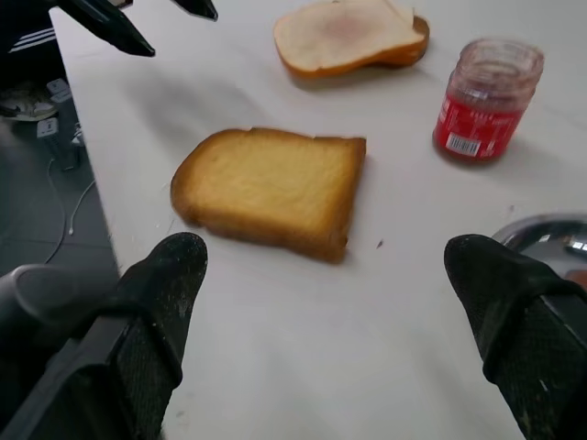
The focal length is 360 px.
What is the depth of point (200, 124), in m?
0.358
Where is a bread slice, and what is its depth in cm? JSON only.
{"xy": [260, 185], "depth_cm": 27.2}
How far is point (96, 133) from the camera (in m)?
0.363
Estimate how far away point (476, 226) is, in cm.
25.8
